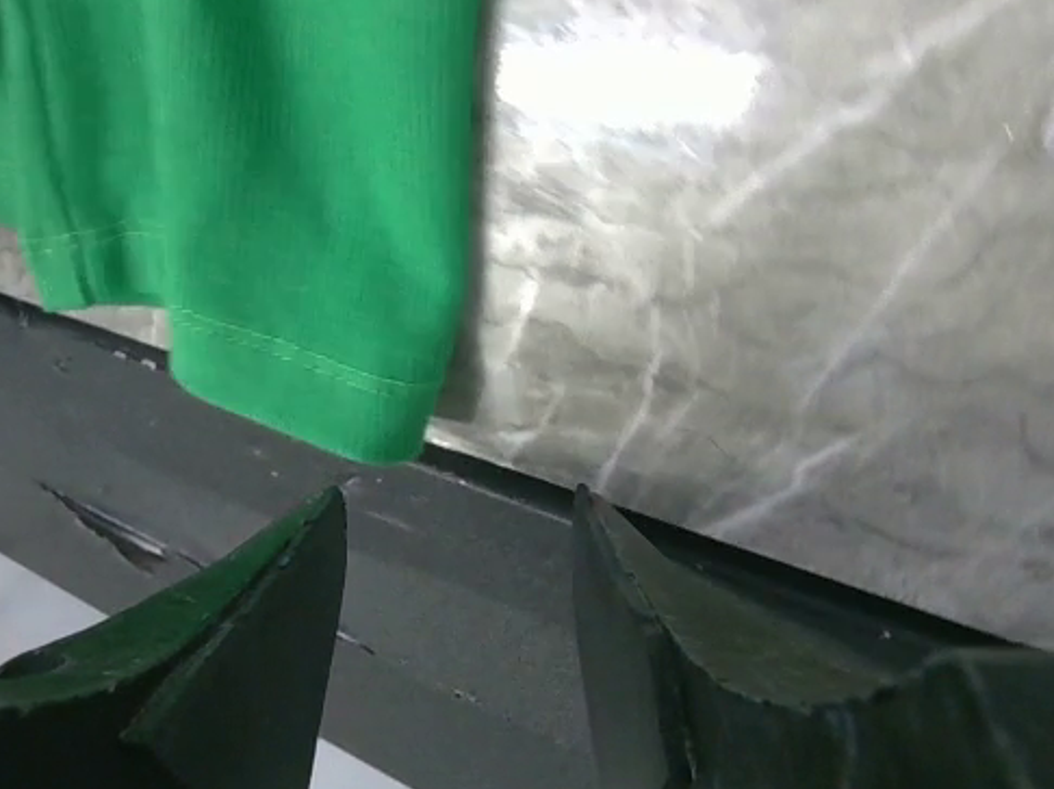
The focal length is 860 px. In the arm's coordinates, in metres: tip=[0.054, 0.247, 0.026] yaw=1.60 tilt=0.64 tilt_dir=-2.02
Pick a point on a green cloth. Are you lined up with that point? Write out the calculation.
Green cloth: pixel (204, 94)
Going straight down, the gripper lands at: (510, 462)
Error right in the image: about -0.045 m
Error up in the image: about 0.066 m
Image right, in the arm's axes = (cos(yaw), sin(yaw)) = (cos(1.60), sin(1.60)) = (-0.029, 1.000)
Image up, in the arm's axes = (-sin(yaw), cos(yaw)) = (-1.000, -0.029)
Move = error right * image right + error up * image up = -0.045 * (-0.029, 1.000) + 0.066 * (-1.000, -0.029) = (-0.065, -0.047) m
New position = tip + move = (0.054, 0.247) + (-0.065, -0.047) = (-0.011, 0.200) m
Length of the move = sqrt((-0.065)^2 + (-0.047)^2) = 0.080 m
Lined up (within 0.02 m)? 0.080 >= 0.02, so no
